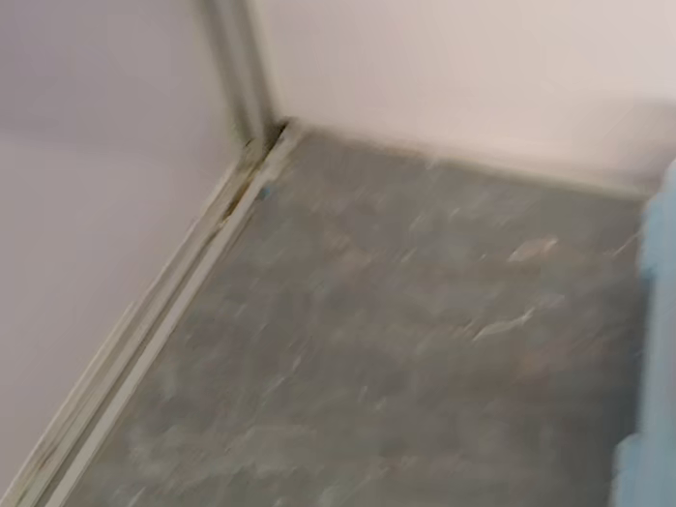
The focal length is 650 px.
Is the spot at pixel (628, 415) farther from the camera than the spot at pixel (70, 73), or is it the other way around?
a) the spot at pixel (70, 73)
b) the spot at pixel (628, 415)
a
Give me the direct distance from the spot at pixel (70, 73) to the spot at pixel (4, 68).
a) 4.1 cm
b) 2.5 cm
a
What distance is the spot at pixel (258, 55) from the camera at?
a) 115.8 cm
b) 25.9 cm
c) 54.8 cm
d) 12.3 cm
c
